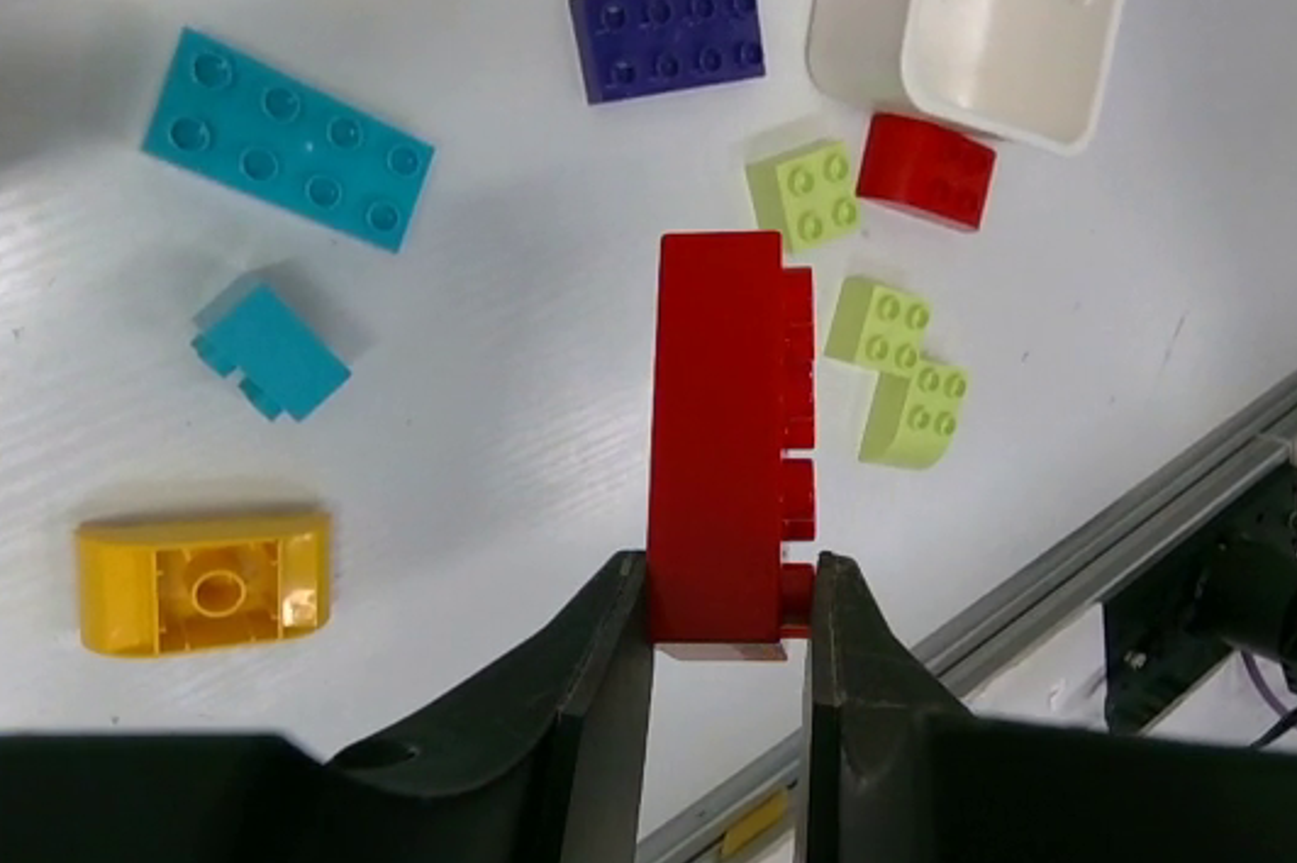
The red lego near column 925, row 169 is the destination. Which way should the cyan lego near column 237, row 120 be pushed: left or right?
Right.
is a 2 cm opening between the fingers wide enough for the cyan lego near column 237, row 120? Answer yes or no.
No.
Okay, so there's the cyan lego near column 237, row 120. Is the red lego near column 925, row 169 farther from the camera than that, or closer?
Farther.
